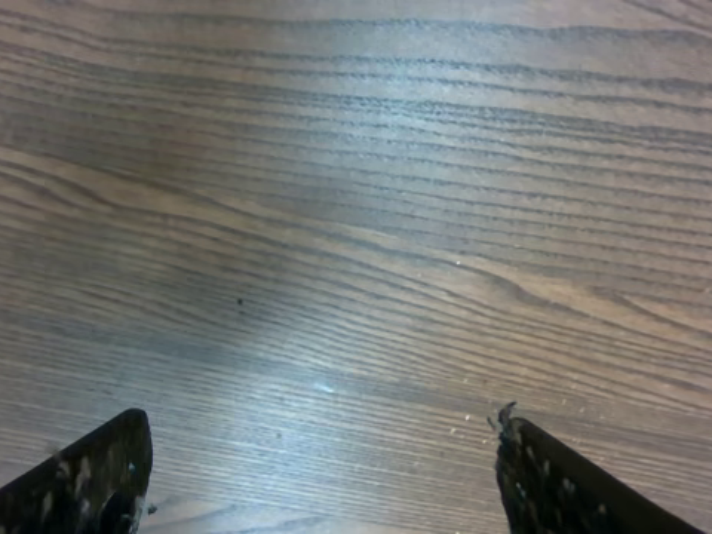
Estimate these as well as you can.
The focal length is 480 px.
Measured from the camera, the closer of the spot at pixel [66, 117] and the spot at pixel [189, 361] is the spot at pixel [66, 117].
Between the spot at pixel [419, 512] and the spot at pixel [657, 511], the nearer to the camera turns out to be the spot at pixel [657, 511].
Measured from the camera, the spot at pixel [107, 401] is 0.227 m away.
